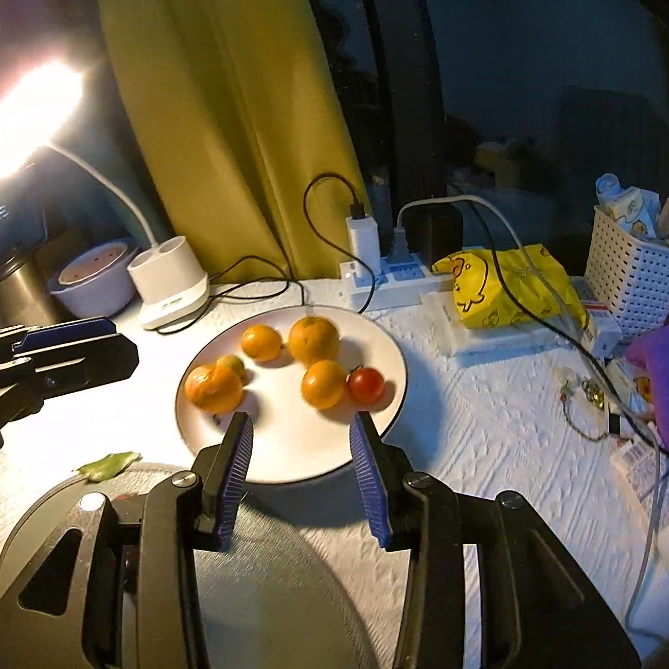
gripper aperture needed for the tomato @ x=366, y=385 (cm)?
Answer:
2.8 cm
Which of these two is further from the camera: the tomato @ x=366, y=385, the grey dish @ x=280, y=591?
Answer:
The tomato
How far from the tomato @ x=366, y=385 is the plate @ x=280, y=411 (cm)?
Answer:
7.0 cm
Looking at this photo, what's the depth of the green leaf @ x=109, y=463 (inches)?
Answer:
8.7 in
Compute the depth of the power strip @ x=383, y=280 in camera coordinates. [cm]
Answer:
32.2 cm
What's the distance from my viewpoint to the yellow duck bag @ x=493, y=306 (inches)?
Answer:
8.8 in
